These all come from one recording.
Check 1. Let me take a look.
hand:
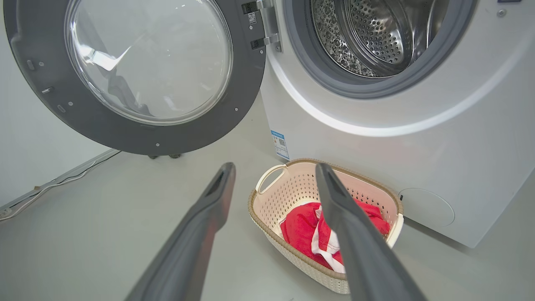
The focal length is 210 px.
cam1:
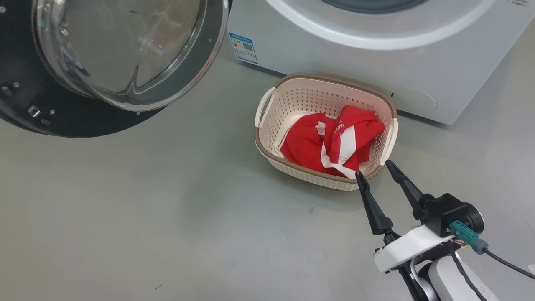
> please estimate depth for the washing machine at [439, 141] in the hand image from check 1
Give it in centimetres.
33.1 centimetres.
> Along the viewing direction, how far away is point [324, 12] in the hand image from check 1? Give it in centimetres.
59.3 centimetres.
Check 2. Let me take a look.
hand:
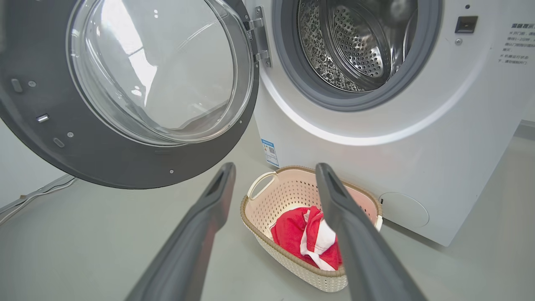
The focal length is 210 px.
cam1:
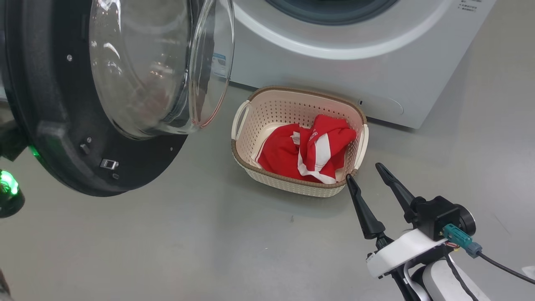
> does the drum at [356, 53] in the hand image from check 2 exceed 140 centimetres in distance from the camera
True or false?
False.
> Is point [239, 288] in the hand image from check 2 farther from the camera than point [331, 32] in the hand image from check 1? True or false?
False.
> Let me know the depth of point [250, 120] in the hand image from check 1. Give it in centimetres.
115.0 centimetres.
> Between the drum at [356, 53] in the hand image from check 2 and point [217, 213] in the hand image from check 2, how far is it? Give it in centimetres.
78.3 centimetres.
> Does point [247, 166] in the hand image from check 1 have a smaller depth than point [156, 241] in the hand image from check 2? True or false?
False.
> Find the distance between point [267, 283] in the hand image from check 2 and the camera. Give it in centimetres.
49.2 centimetres.
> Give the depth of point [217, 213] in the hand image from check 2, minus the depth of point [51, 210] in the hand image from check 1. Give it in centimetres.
-76.3 centimetres.
